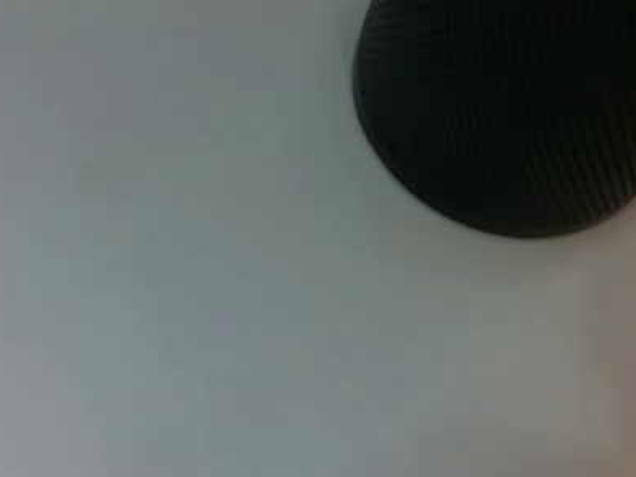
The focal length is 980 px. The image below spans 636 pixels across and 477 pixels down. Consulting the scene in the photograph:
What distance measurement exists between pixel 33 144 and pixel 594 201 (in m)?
0.125

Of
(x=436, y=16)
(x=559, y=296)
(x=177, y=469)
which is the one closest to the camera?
(x=436, y=16)

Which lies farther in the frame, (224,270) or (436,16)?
(224,270)

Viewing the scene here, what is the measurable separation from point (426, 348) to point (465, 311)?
0.52 inches

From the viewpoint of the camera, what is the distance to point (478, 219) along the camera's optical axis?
225 millimetres

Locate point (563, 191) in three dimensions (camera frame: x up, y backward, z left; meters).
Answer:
(0.010, -0.209, -0.052)

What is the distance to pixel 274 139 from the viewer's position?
0.231 m

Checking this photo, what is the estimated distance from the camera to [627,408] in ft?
0.720

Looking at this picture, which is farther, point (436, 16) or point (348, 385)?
point (348, 385)

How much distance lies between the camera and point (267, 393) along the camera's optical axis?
208 millimetres

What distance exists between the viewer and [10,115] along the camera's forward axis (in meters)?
0.223

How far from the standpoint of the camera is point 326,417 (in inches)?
8.21

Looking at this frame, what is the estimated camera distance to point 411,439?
0.210 m

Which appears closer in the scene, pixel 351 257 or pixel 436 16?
pixel 436 16

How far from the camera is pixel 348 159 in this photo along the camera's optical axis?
232 mm

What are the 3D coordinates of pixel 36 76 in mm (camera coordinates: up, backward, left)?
(37, -228, 64)

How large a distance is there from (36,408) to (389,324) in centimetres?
7.7

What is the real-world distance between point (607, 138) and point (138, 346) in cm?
10.4

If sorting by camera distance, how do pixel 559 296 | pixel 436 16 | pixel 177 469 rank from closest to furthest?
pixel 436 16 < pixel 177 469 < pixel 559 296

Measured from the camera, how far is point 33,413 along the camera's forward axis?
0.200 m

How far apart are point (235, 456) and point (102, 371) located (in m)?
0.033

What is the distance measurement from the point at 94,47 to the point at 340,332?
88 mm

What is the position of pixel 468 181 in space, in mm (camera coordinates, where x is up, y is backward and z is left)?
(12, -212, -33)
